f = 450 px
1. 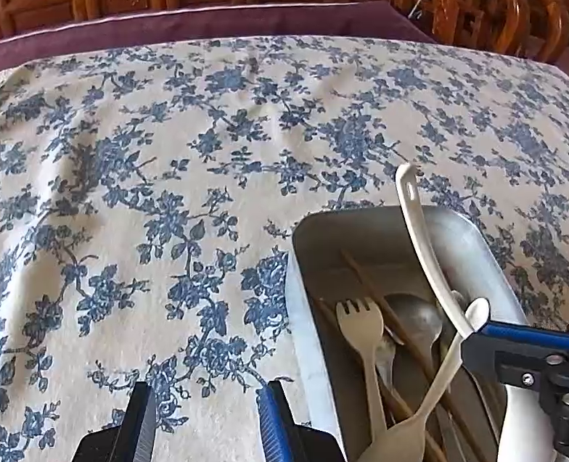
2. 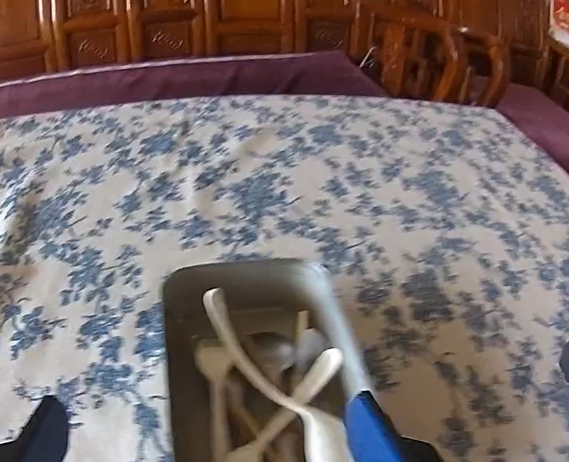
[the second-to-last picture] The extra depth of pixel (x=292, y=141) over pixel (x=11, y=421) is 20.7 centimetres.
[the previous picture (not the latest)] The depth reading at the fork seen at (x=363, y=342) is 23.1 centimetres.
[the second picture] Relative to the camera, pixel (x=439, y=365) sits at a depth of 33.7 centimetres.
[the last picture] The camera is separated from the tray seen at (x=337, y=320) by 30.6 centimetres.
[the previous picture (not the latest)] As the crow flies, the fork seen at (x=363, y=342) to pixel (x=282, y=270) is 8.5 centimetres.
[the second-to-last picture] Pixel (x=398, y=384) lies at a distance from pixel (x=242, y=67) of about 42.2 centimetres.
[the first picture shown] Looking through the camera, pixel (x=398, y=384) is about 23.5 centimetres away.
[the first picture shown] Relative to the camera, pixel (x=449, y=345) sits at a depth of 24.8 centimetres.
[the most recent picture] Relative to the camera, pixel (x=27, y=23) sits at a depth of 106.0 centimetres.
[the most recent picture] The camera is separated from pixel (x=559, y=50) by 135.2 centimetres.
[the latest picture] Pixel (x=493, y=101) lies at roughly 91.5 centimetres from the camera.
